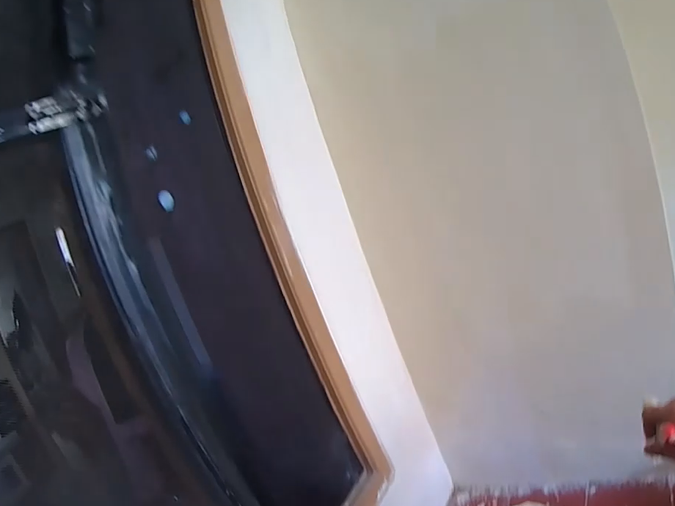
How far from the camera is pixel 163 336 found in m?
0.48

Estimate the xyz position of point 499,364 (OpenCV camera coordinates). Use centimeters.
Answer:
(32.2, 22.3, 84.2)

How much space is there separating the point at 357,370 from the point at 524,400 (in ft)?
1.17

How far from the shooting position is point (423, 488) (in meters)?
0.91

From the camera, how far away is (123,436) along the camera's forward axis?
4.146 feet

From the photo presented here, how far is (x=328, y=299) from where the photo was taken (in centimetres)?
86.6

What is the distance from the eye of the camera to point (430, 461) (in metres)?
0.97

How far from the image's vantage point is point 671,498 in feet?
2.12

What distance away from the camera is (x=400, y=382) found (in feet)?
3.10

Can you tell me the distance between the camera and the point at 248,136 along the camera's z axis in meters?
0.74

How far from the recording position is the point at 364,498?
2.512 feet

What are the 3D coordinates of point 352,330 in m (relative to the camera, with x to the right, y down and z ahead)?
(0.028, 0.149, 0.870)

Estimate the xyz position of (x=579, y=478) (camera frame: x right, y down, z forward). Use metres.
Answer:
(0.542, 0.522, 0.835)
